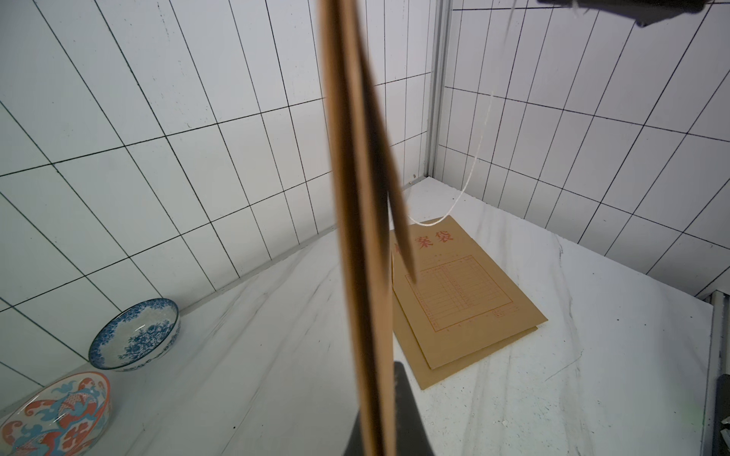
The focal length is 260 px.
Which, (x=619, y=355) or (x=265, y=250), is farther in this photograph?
(x=265, y=250)

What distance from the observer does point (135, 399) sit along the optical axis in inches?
14.92

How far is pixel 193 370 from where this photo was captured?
409 millimetres

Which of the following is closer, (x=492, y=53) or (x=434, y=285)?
(x=434, y=285)

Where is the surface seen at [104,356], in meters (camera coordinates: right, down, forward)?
(-0.428, 0.186, 0.399)

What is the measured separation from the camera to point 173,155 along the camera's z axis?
414 mm

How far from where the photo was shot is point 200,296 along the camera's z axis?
542mm

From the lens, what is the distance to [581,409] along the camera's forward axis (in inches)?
14.33

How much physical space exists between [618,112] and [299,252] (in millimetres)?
719

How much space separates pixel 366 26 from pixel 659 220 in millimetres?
712

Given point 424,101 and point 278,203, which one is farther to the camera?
point 424,101

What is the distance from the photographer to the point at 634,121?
1.613 feet

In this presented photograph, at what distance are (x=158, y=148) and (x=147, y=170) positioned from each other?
3.7 cm

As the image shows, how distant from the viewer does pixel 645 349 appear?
42.5cm

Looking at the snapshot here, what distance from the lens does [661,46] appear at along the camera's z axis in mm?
430

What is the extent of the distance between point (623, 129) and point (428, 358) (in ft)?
1.855

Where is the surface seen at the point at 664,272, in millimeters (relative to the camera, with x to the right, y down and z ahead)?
(621, 87, 552)
